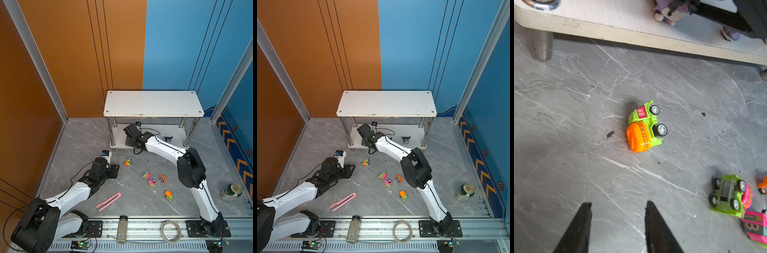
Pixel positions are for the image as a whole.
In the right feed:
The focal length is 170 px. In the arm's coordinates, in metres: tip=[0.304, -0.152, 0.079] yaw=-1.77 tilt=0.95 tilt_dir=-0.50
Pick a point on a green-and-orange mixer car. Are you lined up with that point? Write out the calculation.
Green-and-orange mixer car: pixel (645, 127)
Where the gripper would land, going straight down: (588, 207)
Gap right in the picture ≈ 0.050 m
Gap up in the picture ≈ 0.069 m
Picture right, in the arm's axes = (cos(yaw), sin(yaw)) = (cos(-1.77), sin(-1.77)) = (-0.198, -0.980)
Picture up, in the arm's axes = (-sin(yaw), cos(yaw)) = (0.980, -0.198)
Move = gap right · picture right + gap up · picture up = 0.050 · (-0.198, -0.980) + 0.069 · (0.980, -0.198) = (0.058, -0.063) m
Target = tip + move = (0.304, -0.152) + (0.058, -0.063) = (0.362, -0.215) m
Length of the move = √(0.058² + (-0.063)²) = 0.086 m
Lined up (within 0.02 m)? 0.086 ≥ 0.02, so no
